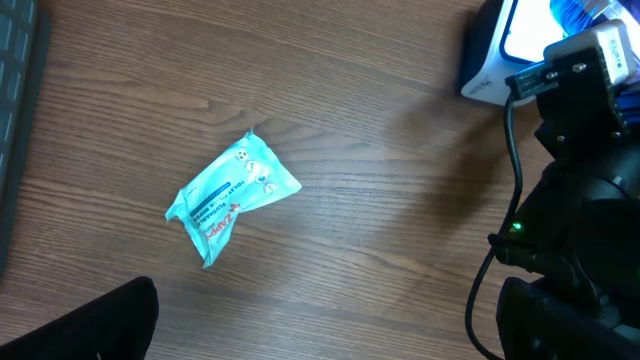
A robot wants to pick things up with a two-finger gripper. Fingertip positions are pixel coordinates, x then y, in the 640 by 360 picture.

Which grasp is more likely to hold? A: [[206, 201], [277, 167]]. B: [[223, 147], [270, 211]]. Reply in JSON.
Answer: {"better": "B", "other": "too_narrow"}

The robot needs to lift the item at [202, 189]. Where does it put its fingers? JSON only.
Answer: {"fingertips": [[200, 163], [251, 222]]}

